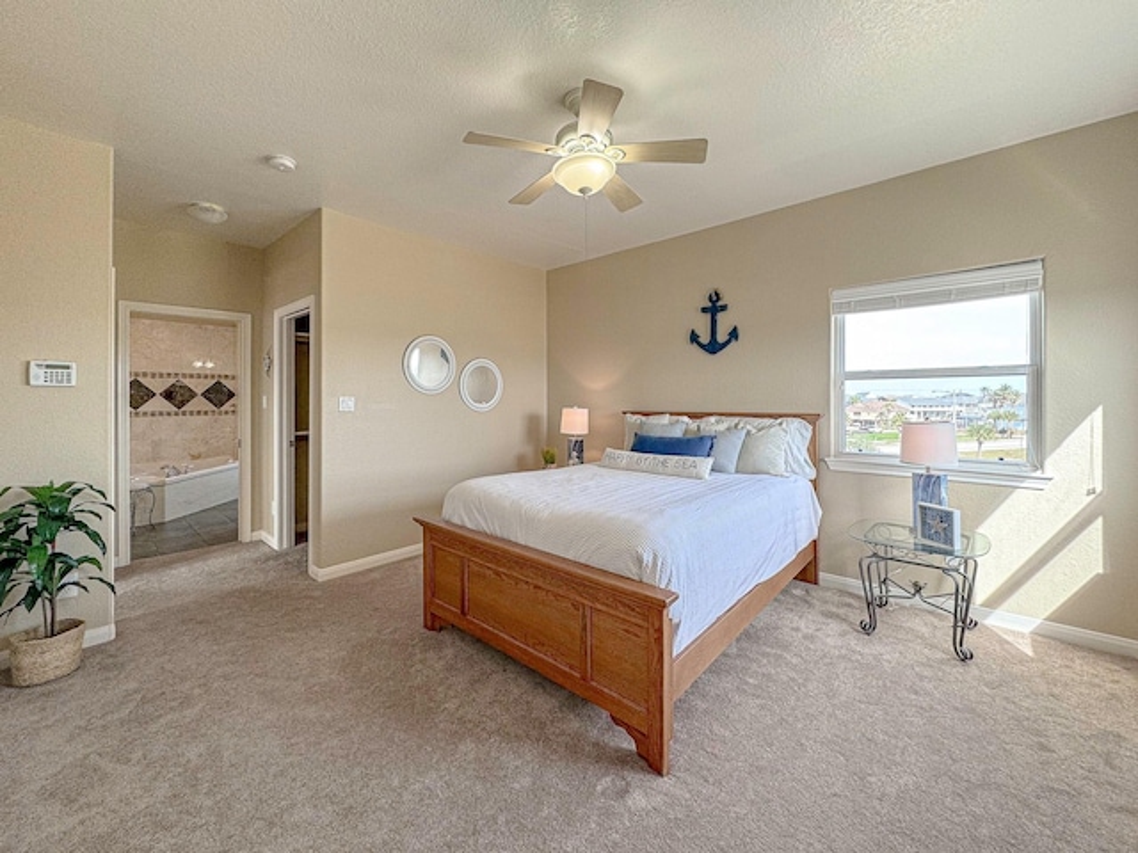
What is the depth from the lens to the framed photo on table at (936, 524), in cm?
259.1
